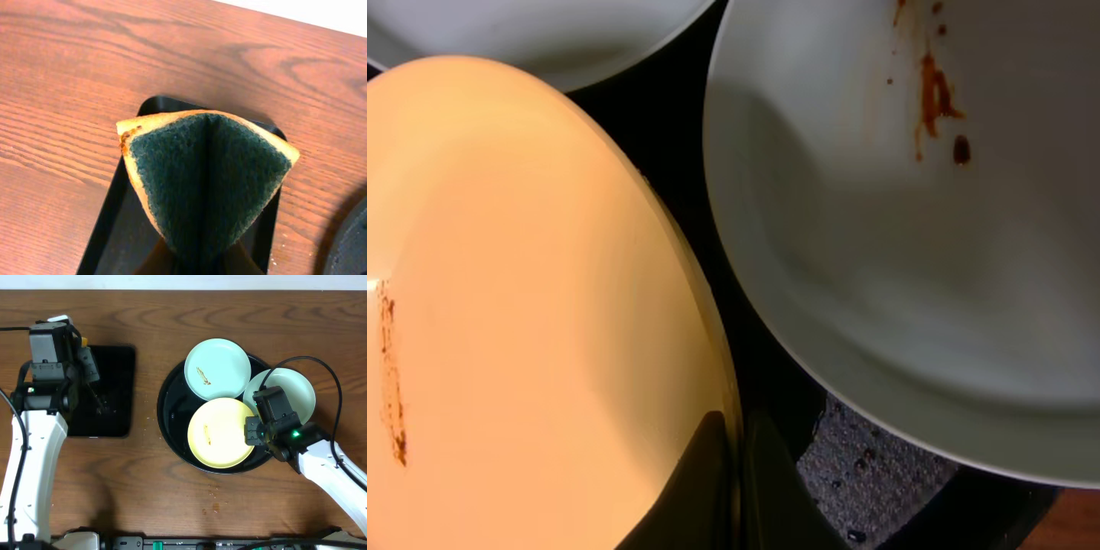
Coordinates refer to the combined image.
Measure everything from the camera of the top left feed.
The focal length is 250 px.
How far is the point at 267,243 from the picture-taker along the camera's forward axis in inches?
10.98

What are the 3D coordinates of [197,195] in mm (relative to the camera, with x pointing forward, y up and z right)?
(69, -16, 4)

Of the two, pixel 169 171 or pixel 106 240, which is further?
pixel 106 240

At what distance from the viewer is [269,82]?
0.372 meters

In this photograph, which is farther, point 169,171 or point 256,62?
point 256,62

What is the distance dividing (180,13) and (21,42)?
0.831 feet

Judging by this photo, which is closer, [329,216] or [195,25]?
[329,216]

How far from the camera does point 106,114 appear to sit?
35.4cm

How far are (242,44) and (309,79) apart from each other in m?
0.120

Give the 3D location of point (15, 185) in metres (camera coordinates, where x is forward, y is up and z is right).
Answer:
(0.320, -0.060, -0.210)

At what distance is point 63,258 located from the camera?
290 mm

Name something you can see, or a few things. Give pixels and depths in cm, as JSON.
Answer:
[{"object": "folded green-and-yellow sponge", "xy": [207, 176], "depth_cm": 7.1}, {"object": "small tray", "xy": [131, 240], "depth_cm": 29.6}]

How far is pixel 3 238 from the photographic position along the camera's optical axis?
0.298 meters

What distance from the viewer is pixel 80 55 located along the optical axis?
0.387 meters

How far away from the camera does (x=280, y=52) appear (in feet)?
1.283

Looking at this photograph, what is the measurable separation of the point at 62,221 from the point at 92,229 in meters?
0.037

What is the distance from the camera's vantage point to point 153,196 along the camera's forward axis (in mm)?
66
